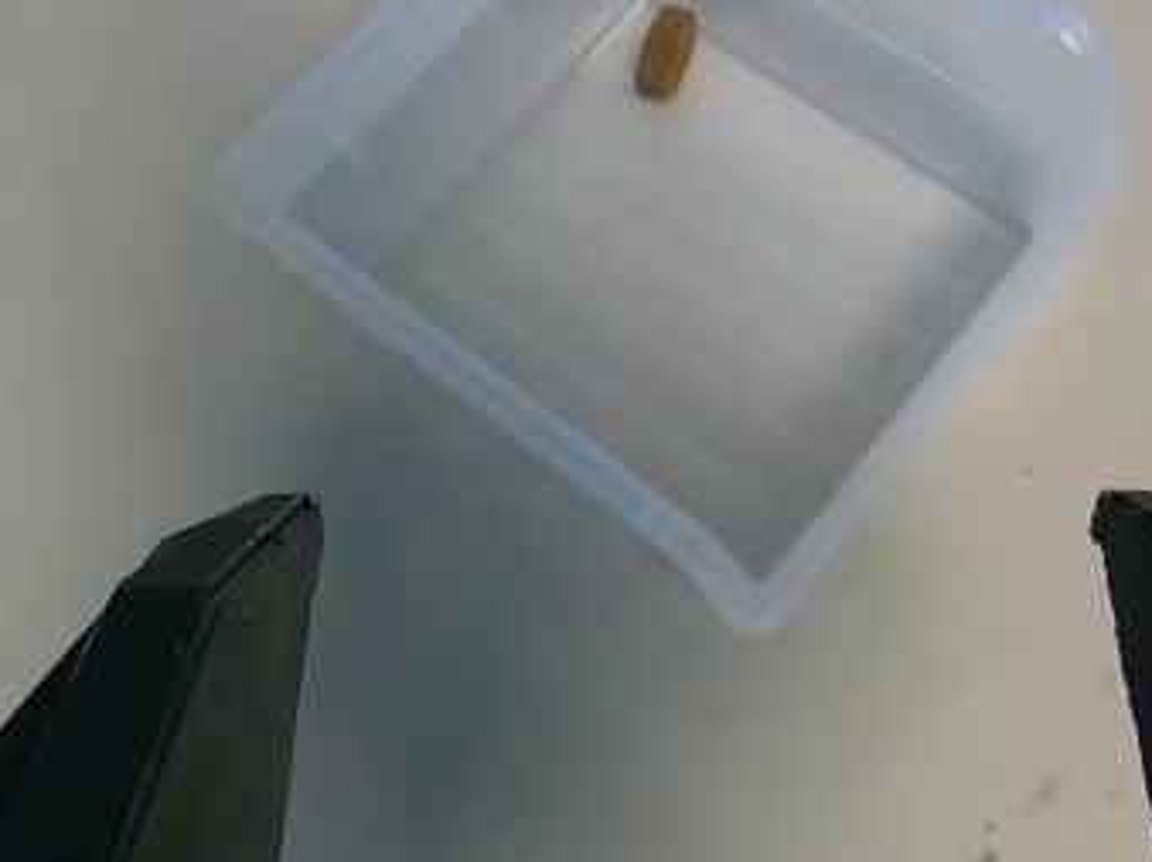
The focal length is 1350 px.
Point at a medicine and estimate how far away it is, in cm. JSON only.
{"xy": [673, 49], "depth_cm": 24.5}
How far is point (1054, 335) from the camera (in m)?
0.224
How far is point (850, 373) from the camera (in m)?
0.224
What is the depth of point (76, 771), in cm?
8.4
